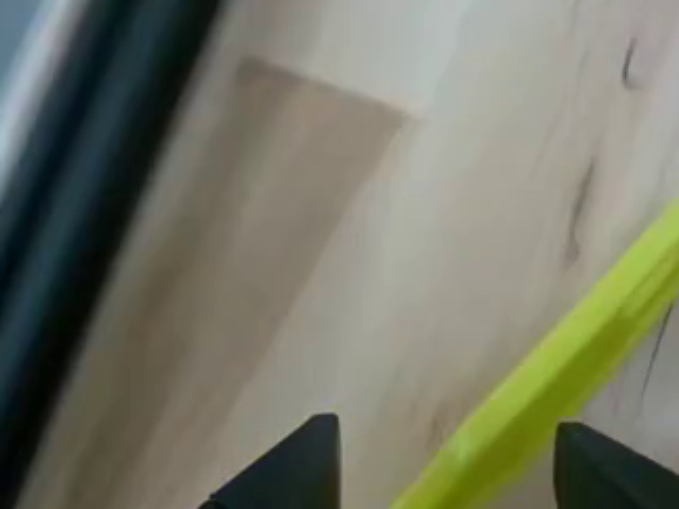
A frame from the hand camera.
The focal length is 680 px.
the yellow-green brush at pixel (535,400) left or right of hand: right
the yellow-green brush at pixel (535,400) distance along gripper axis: 18mm
